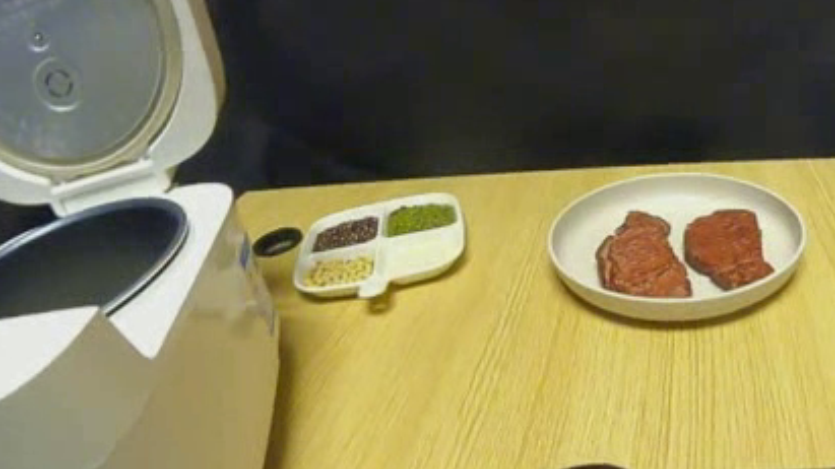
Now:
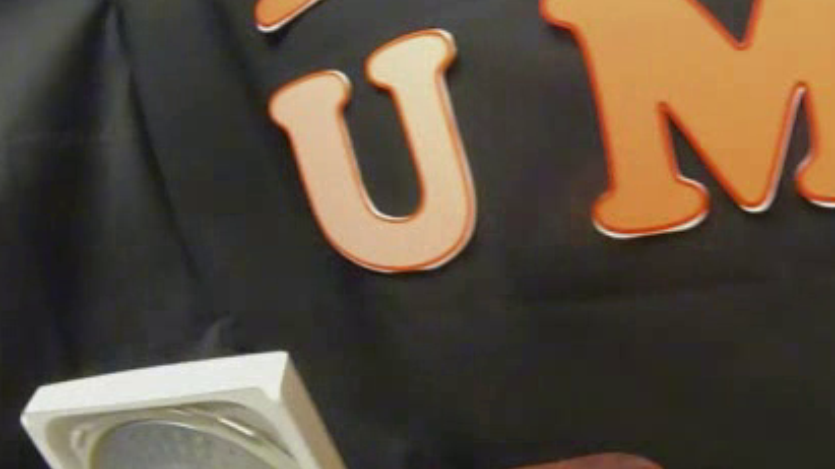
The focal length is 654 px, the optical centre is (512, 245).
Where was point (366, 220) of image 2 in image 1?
out of view
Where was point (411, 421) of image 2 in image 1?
[271, 94]
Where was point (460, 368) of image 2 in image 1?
[321, 25]
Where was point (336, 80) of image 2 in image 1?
out of view
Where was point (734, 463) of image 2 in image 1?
[594, 103]
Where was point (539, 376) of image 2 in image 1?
[399, 21]
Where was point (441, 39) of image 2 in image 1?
out of view
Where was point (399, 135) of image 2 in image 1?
out of view
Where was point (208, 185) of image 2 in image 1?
out of view
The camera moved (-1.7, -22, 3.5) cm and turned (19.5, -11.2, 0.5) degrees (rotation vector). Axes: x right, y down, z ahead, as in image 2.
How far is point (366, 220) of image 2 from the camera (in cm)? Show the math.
In image 1: out of view, so can't triangulate
Depth ≈ 82.8 cm
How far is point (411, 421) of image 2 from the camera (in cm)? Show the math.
In image 1: (271, 94)
Lens distortion: too large to triangulate
Depth ≈ 91.5 cm
